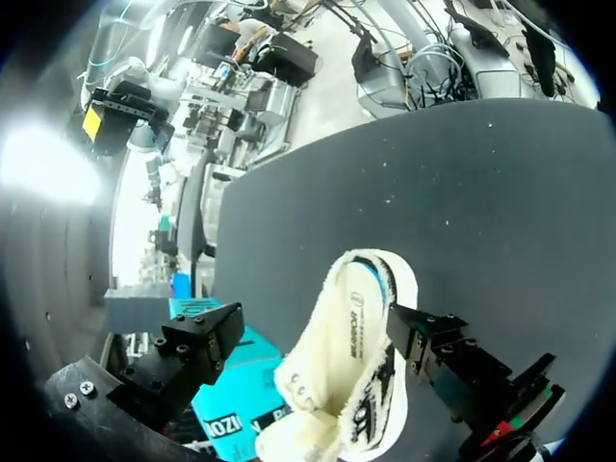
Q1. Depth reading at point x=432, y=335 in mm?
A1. 62

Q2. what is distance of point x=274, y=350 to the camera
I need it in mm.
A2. 308

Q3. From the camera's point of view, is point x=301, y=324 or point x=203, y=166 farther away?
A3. point x=203, y=166

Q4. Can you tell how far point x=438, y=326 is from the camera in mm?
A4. 68

